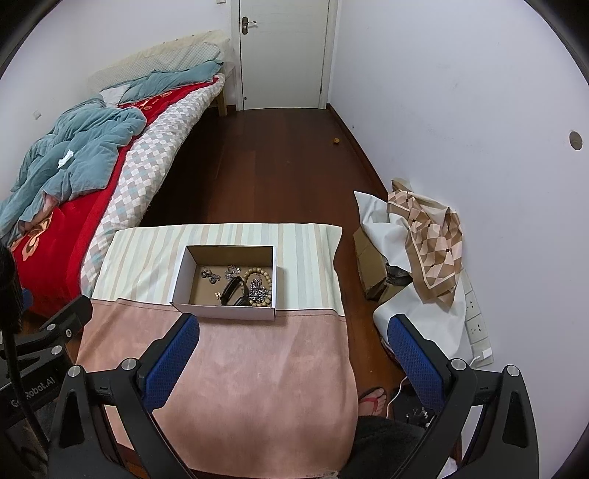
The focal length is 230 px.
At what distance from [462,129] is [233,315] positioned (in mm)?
880

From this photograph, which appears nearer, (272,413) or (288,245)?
(272,413)

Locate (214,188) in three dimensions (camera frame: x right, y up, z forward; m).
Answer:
(-0.469, 0.364, 1.259)

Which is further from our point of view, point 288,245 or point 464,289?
point 464,289

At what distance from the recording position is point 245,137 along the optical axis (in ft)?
5.358

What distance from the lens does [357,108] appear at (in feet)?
4.581

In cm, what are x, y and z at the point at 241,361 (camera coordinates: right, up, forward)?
(-9.0, -19.4, 35.6)

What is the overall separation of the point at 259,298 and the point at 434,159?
2.760 ft

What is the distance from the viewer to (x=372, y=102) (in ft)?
3.750

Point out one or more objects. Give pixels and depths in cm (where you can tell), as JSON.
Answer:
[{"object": "sandal", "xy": [371, 400], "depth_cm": 63.9}, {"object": "patterned scarf", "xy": [426, 236], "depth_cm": 71.2}, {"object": "bracelet", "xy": [264, 278]}]

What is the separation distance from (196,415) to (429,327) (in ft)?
2.379

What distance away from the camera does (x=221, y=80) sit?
54.82 inches

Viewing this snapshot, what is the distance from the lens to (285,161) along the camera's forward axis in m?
1.443

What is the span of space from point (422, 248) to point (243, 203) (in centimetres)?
91.2

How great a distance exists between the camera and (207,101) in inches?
46.38

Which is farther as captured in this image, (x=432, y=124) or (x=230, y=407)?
(x=432, y=124)

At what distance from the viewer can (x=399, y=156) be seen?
99.5 centimetres

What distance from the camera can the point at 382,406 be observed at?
24.69 inches
